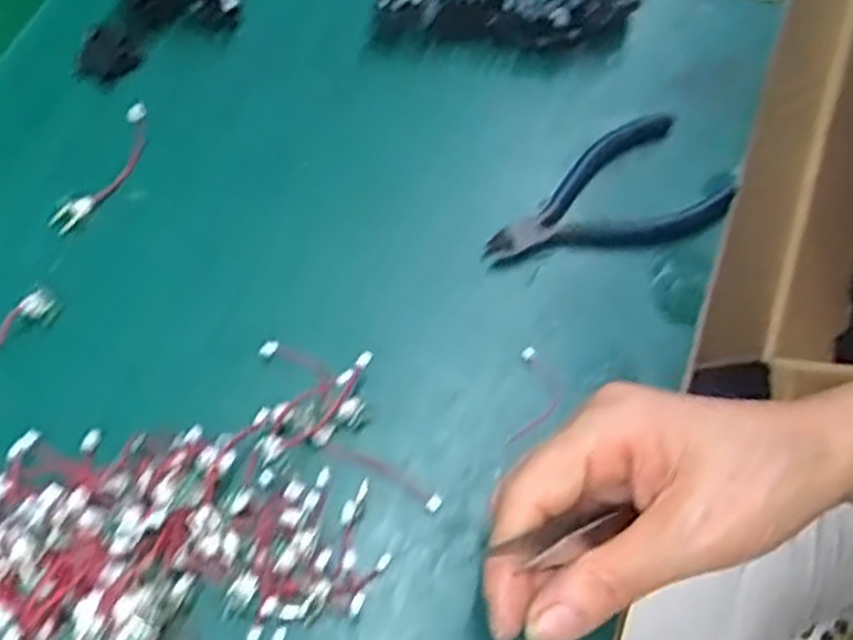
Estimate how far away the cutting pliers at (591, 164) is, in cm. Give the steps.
Opposite edges: (484, 256), (734, 182)
Physical size across the line of sight ≈ 11.6 cm
Apparent size = sqrt((734 - 484)^2 + (256 - 182)^2) = 261 px
Focal length ≈ 870 px
Depth = focal length * physical size / apparent size = 870 * 11.6 / 261 = 38.7 cm
